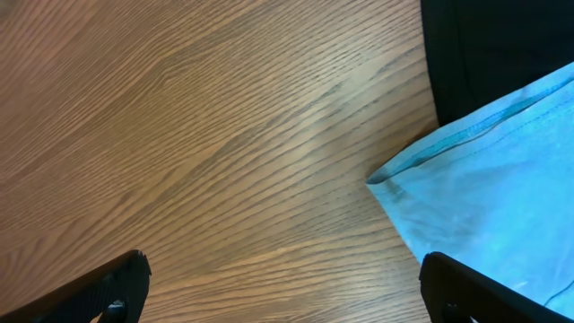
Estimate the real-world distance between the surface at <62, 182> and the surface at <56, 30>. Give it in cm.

18.1 cm

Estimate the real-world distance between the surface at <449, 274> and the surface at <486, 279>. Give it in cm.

0.9 cm

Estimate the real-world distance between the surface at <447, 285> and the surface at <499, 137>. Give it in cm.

17.6 cm

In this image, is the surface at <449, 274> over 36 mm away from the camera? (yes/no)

Yes

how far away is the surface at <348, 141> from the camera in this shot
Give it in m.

0.251 m

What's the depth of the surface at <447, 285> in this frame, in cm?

8.0 cm

